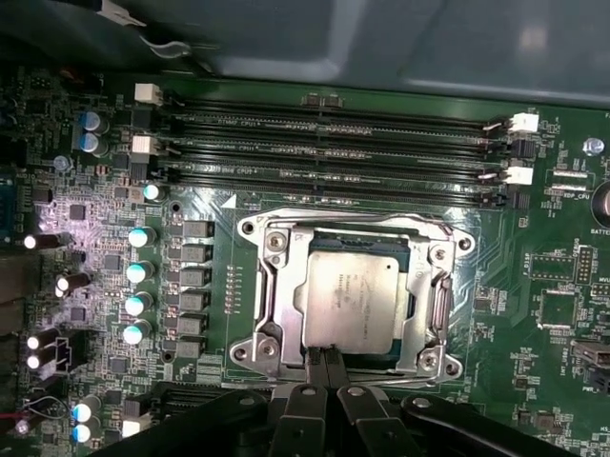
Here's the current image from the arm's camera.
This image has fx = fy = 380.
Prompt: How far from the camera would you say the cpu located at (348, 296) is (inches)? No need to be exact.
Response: 6 inches

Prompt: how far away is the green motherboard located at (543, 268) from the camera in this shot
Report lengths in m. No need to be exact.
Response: 0.17 metres

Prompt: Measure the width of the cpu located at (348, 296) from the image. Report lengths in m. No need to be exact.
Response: 0.04 metres

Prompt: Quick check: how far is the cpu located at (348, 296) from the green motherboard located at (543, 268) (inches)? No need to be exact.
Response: 4 inches

